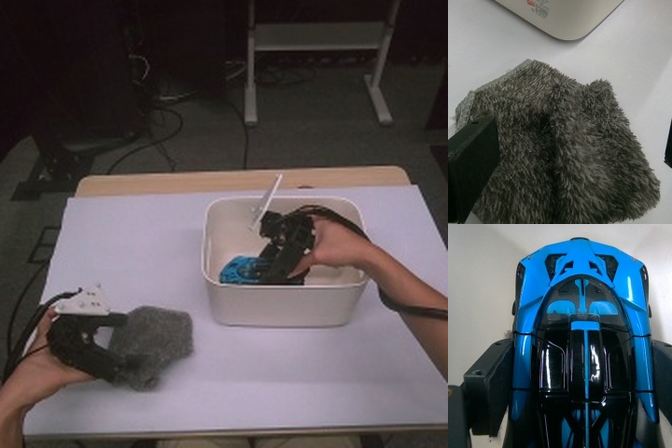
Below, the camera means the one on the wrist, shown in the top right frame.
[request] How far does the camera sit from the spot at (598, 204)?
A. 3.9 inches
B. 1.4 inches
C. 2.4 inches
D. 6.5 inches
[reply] A
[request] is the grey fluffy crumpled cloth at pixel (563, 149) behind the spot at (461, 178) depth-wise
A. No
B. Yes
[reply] B
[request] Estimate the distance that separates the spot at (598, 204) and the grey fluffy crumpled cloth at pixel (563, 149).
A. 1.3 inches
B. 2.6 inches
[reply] A
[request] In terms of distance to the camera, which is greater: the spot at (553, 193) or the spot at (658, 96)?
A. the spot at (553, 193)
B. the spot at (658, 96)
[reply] B
